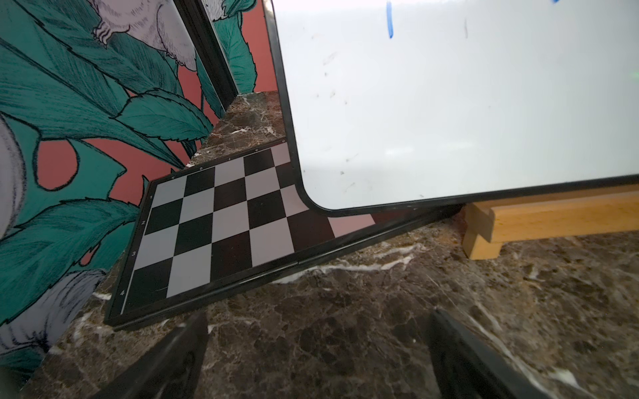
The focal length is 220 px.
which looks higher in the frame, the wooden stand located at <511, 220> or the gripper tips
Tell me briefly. The wooden stand located at <511, 220> is higher in the frame.
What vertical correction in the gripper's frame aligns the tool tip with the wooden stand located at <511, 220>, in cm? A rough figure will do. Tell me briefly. The gripper should go 2cm up.
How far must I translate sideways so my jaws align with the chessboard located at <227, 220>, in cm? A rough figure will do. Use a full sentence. Seen from the wrist camera, the chessboard located at <227, 220> is offset from the fingertips by 7cm left.
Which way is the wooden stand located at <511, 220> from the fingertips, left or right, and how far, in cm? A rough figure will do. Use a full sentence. The left/right displacement of the wooden stand located at <511, 220> relative to the tool tip is 11cm right.
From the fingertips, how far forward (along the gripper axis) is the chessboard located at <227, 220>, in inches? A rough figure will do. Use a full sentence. Along where the gripper points, the separation between its tips and the chessboard located at <227, 220> is 4in.
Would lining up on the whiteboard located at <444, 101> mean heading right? yep
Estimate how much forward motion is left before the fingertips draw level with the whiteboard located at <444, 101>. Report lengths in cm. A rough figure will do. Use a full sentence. Only counting the approach direction, the whiteboard located at <444, 101> is forward of the fingertip plane by 7cm.
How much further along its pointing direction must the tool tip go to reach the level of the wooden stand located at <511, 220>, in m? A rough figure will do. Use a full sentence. For the fingertips to be even with the wooden stand located at <511, 220>, the arm must advance 0.04m.
